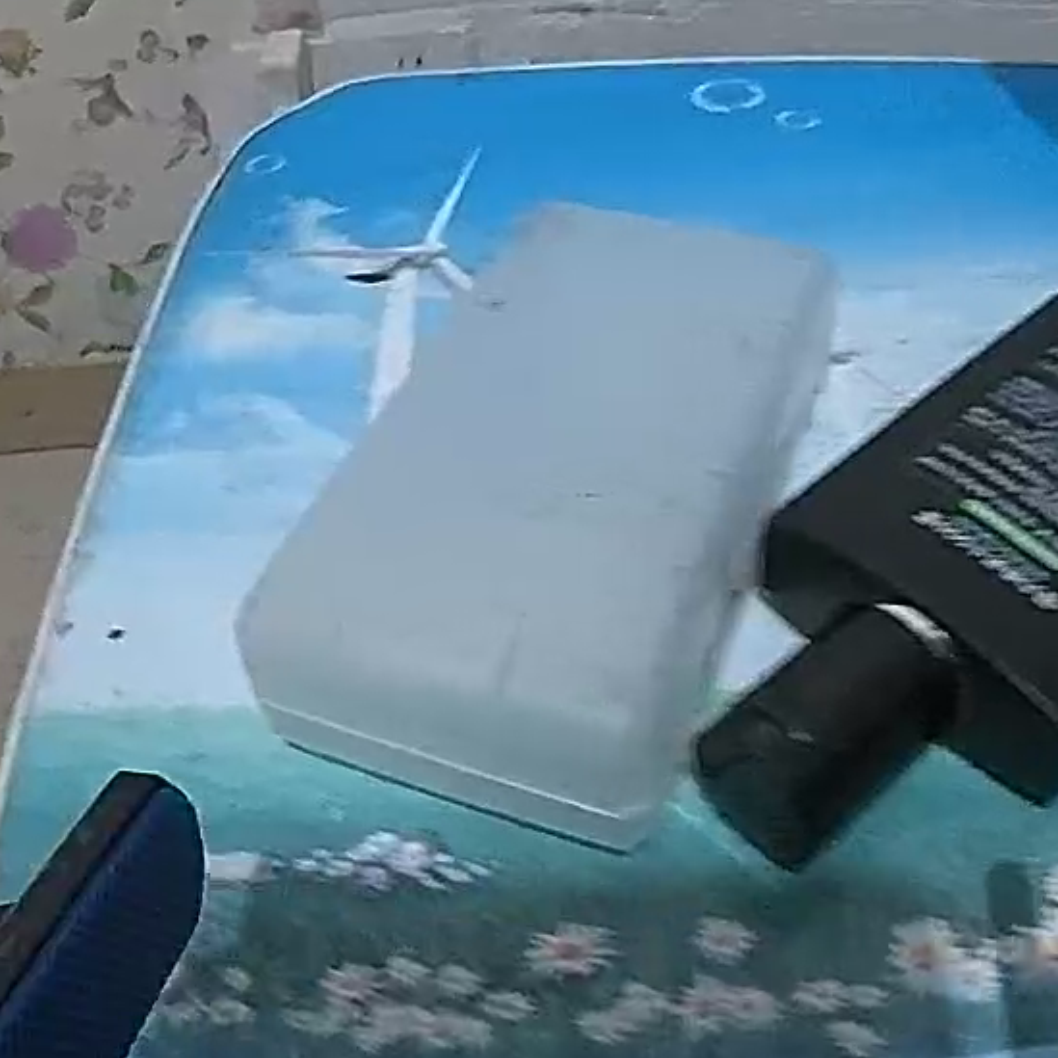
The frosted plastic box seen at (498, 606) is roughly 6.0 centimetres across.
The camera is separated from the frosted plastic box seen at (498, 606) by 15.1 centimetres.
